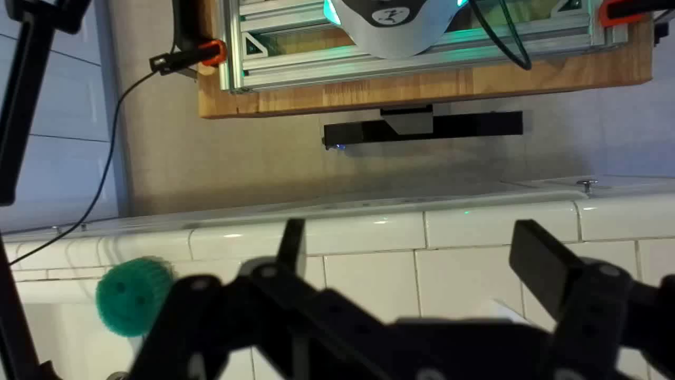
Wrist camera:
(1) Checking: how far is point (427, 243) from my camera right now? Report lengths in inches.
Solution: 17.4 inches
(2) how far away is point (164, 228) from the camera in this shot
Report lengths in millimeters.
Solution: 578 millimeters
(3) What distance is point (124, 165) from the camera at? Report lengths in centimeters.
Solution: 168.2 centimeters
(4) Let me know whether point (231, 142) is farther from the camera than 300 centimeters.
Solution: no
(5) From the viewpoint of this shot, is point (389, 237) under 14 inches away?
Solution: no
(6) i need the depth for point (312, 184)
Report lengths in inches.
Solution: 57.3 inches
